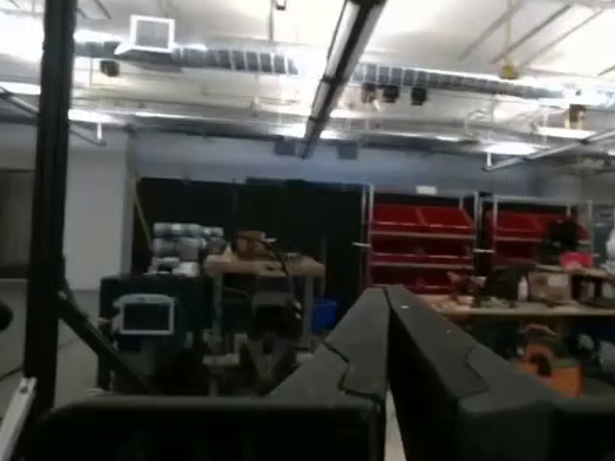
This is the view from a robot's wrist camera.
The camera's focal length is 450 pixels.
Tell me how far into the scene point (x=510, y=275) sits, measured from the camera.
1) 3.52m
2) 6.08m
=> 1
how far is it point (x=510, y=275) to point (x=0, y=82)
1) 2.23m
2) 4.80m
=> 2
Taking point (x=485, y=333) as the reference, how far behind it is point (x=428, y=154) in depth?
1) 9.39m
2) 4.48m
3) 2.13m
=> 3
